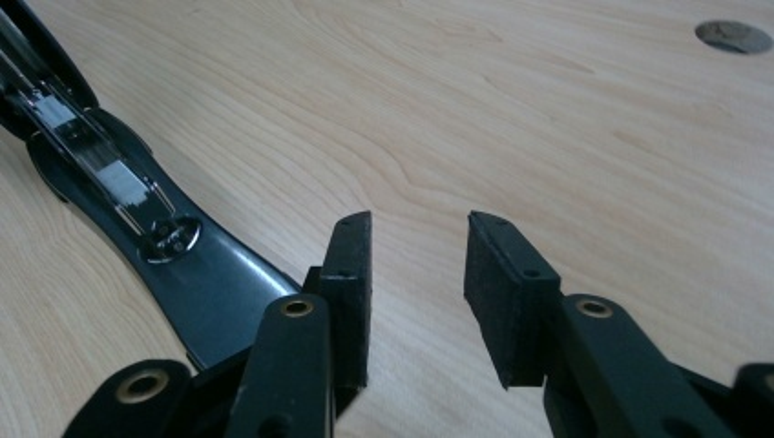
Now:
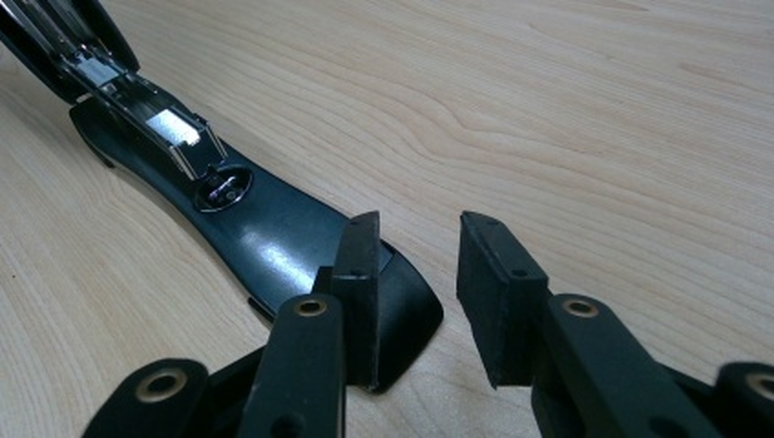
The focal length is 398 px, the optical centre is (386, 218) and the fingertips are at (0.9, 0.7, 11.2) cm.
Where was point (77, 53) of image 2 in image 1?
[35, 91]
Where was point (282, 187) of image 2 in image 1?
[229, 240]
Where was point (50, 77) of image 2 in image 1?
[4, 113]
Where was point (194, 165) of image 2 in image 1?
[141, 222]
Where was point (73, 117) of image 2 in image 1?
[30, 150]
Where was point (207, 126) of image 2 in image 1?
[154, 184]
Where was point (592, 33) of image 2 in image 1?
[541, 92]
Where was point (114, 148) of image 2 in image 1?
[68, 186]
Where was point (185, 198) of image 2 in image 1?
[133, 245]
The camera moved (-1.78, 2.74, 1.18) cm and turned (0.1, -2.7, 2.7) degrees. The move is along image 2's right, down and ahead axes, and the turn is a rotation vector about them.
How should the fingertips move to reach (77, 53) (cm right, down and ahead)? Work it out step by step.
Same point in image 1: (35, 91)
Lens distortion: small
With the camera's turn undone = (35, 91) rotated by (-0.1, 2.7, -2.7) degrees = (62, 112)
Parallax in y = 112 − 53 = 59 px
Pixels from centre = 112 − 218 = -106 px
Depth = (focal length × move down − pixels from centre × move ahead) ÷ parallax = (398 × 2.74 − (-106) × 1.18) ÷ 59 = (1090.52 − (-125.08)) ÷ 59 = 1215.6 ÷ 59 = 20.6 cm
Right of the camera ≈ -16.1 cm
Down from the camera ≈ -8.7 cm
Offset = (right, down, depth) − fingertips = (-16.1, -8.7, 20.6) − (0.9, 0.7, 11.2) = (-17.0, -9.4, 9.4) cm
Would the fingertips close on that exact spot? no
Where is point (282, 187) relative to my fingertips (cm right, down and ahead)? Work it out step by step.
Same point in image 1: (229, 240)
Lens distortion: small
With the camera's turn undone = (229, 240) rotated by (-0.1, 2.7, -2.7) degrees = (251, 247)
Parallax in y = 247 − 187 = 60 px
Pixels from centre = 247 − 218 = 29 px
Depth = (focal length × move down − pixels from centre × move ahead) ÷ parallax = (398 × 2.74 − 29 × 1.18) ÷ 60 = (1090.52 − 34.22) ÷ 60 = 1056.3 ÷ 60 = 17.6 cm
Right of the camera = (x − centre x) × depth ÷ focal length = (282 − 386) × 17.6 ÷ 398 = -4.6 cm
Down from the camera = (y − centre y) × depth ÷ focal length = (187 − 218) × 17.6 ÷ 398 = -1.4 cm
Offset = (right, down, depth) − fingertips = (-4.6, -1.4, 17.6) − (0.9, 0.7, 11.2) = (-5.5, -2.1, 6.4) cm
Would the fingertips close on that exact spot? no
